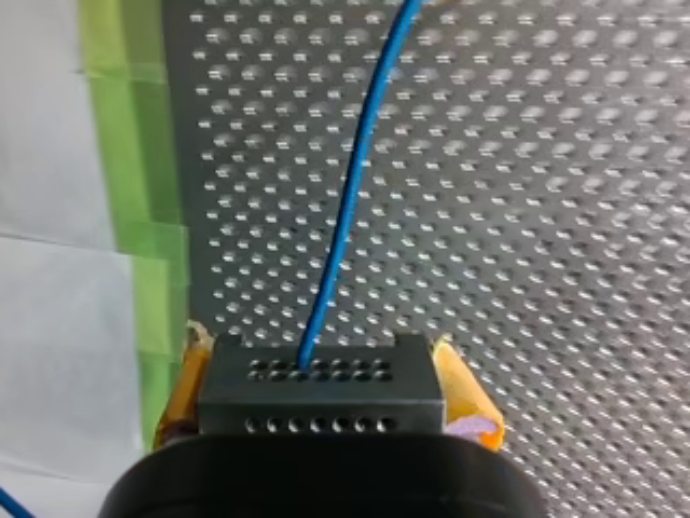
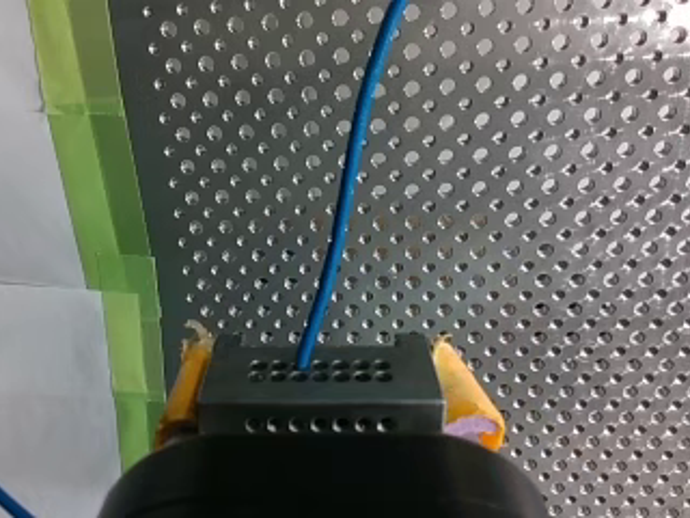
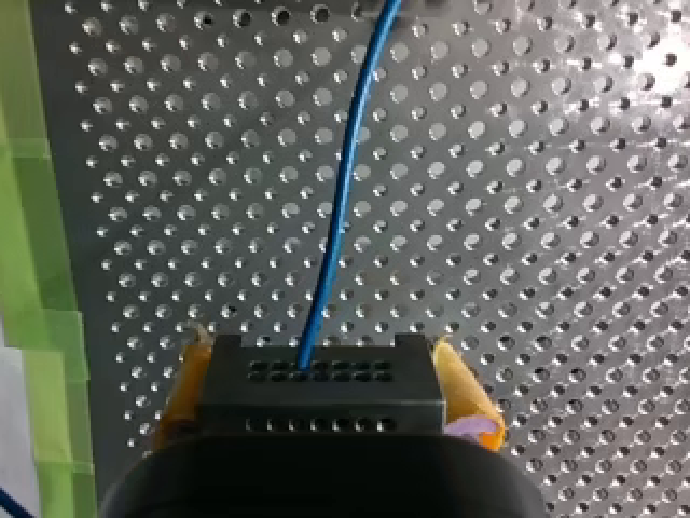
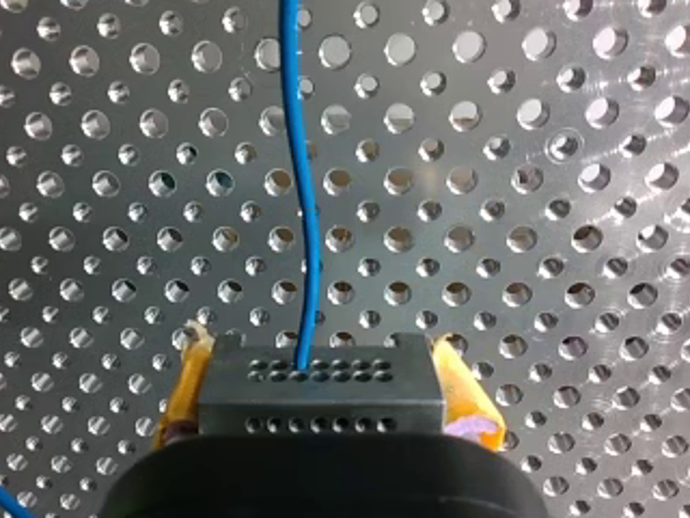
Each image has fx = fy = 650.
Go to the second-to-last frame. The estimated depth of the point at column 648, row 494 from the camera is 40.0 centimeters.
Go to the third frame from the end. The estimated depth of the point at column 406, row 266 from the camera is 41.9 centimeters.
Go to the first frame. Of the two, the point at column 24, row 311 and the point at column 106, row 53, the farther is the point at column 24, row 311.
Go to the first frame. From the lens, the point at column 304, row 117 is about 38.7 centimeters away.
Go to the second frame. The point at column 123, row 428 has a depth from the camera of 48.1 centimeters.
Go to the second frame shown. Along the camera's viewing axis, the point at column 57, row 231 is 42.8 centimeters out.
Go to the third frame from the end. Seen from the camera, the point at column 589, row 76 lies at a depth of 37.5 centimeters.
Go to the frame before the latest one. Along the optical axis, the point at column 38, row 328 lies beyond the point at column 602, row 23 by 6.3 centimeters.
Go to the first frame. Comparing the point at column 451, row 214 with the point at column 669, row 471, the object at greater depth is the point at column 669, row 471.
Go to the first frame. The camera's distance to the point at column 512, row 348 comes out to 44.0 centimeters.
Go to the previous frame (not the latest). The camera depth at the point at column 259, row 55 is 33.9 centimeters.
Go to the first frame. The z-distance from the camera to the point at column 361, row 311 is 44.2 centimeters.
